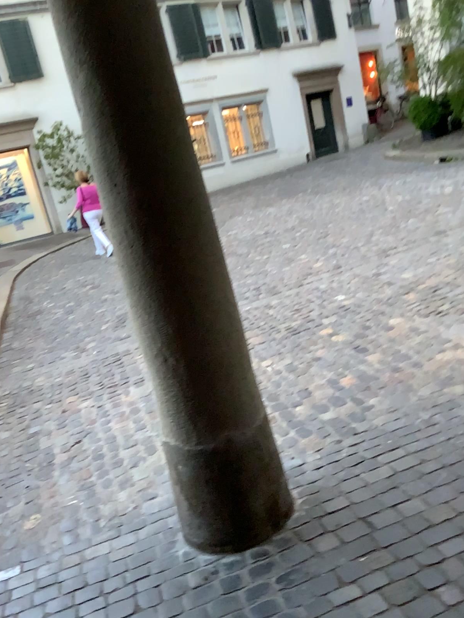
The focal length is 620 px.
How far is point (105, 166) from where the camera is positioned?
1982mm

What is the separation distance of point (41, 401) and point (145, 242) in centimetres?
291

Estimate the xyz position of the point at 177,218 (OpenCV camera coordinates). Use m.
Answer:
(-0.18, -0.29, 2.01)

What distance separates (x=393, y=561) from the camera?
1.97 m

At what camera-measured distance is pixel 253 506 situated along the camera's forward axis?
2.25 metres

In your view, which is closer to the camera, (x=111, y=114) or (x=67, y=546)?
(x=111, y=114)

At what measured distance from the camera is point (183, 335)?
2093mm

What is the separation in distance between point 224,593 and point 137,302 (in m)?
1.01

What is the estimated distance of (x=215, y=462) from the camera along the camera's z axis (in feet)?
7.23

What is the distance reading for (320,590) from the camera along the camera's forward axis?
1937 millimetres

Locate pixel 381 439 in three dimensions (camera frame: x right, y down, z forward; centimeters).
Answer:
(67, 58, 274)

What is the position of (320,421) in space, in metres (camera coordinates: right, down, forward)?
(0.44, 0.56, 3.06)

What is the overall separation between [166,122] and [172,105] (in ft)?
0.22

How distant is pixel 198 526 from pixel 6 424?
247 cm

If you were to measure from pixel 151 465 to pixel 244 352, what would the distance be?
1.21m

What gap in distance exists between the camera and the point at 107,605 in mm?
2140

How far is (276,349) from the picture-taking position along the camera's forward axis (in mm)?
4286

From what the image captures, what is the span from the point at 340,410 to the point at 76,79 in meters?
2.01

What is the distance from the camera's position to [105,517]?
2738 millimetres
